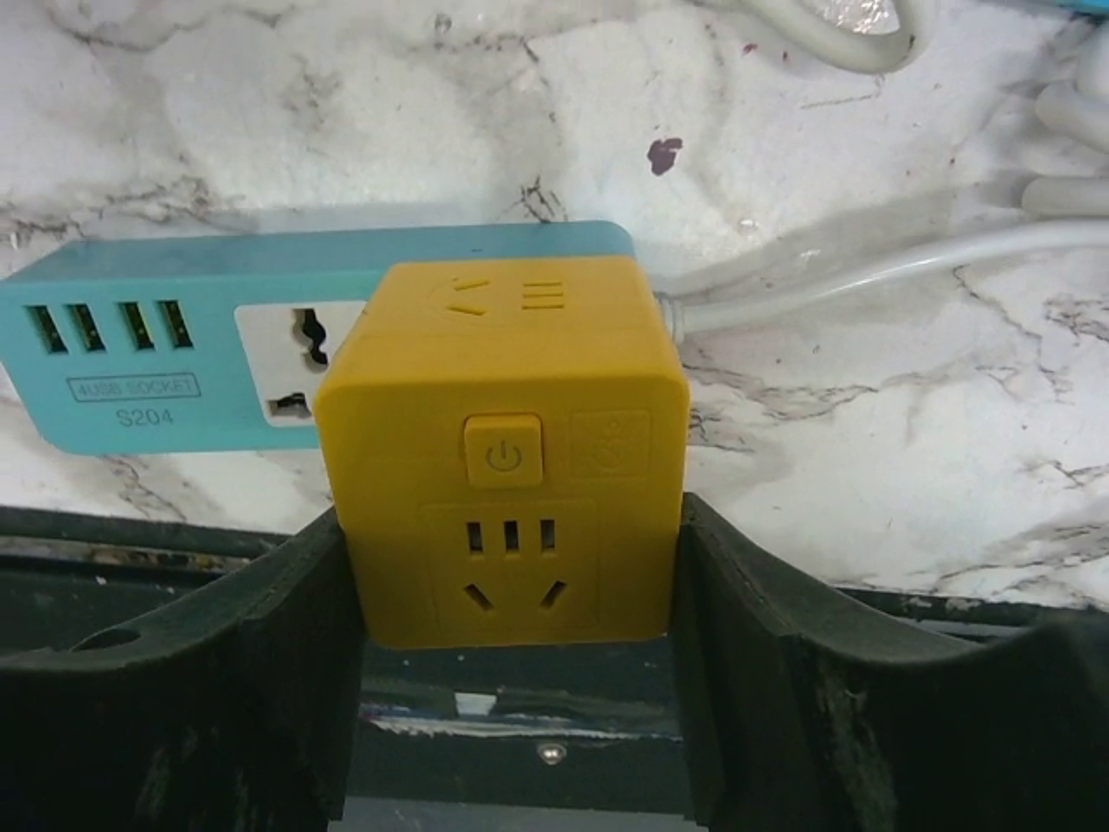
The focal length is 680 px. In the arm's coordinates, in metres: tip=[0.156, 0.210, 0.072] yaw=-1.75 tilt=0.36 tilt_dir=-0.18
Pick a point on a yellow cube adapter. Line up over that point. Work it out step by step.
Yellow cube adapter: pixel (512, 408)
Spot straight below the gripper: (533, 509)
Offset right in the picture ≈ 0.000 m
Offset up in the picture ≈ 0.041 m
Picture right, in the arm's axes = (cos(yaw), sin(yaw)) = (cos(-1.75), sin(-1.75)) = (-0.178, -0.984)
Picture up, in the arm's axes = (-sin(yaw), cos(yaw)) = (0.984, -0.178)
Move = offset right × picture right + offset up × picture up = 0.000 × (-0.178, -0.984) + 0.041 × (0.984, -0.178) = (0.040, -0.007) m
New position = tip + move = (0.156, 0.210) + (0.040, -0.007) = (0.196, 0.203) m
Distance to move = √(0.040² + (-0.007)²) = 0.041 m
Lined up before moving (within 0.02 m)? 0.041 ≥ 0.02, so no
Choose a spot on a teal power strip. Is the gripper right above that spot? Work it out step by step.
Teal power strip: pixel (165, 330)
Spot straight below the gripper: (533, 509)
Offset right in the picture ≈ -0.087 m
Offset up in the picture ≈ 0.032 m
Picture right, in the arm's axes = (cos(yaw), sin(yaw)) = (cos(-1.75), sin(-1.75)) = (-0.178, -0.984)
Picture up, in the arm's axes = (-sin(yaw), cos(yaw)) = (0.984, -0.178)
Move = offset right × picture right + offset up × picture up = -0.087 × (-0.178, -0.984) + 0.032 × (0.984, -0.178) = (0.047, 0.080) m
New position = tip + move = (0.156, 0.210) + (0.047, 0.080) = (0.203, 0.290) m
Distance to move = √(0.047² + 0.080²) = 0.093 m
Lined up (within 0.02 m)? 0.093 ≥ 0.02, so no
